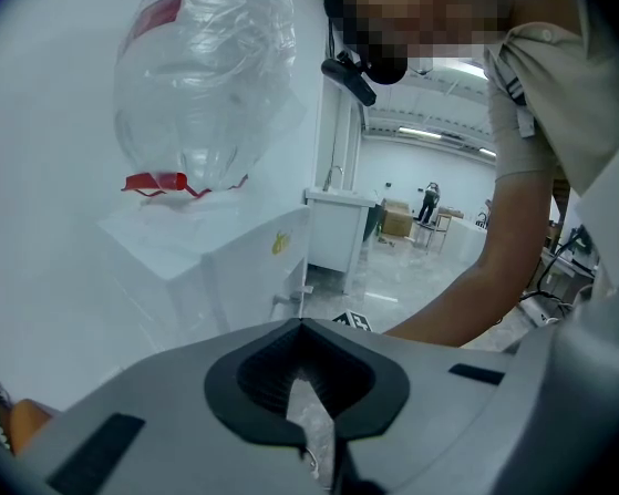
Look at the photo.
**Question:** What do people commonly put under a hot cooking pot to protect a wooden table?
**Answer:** A trivet or heatproof mat

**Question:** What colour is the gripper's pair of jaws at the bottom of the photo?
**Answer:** Black

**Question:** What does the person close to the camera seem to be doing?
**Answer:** They seem to be handling or operating a gripper device in a bright indoor workspace.

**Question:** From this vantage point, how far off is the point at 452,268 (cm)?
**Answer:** Close to 226.4 centimetres.

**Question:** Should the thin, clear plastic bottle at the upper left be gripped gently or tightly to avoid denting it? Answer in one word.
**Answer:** Gently

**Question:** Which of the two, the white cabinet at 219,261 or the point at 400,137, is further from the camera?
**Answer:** The point at 400,137, by depth.

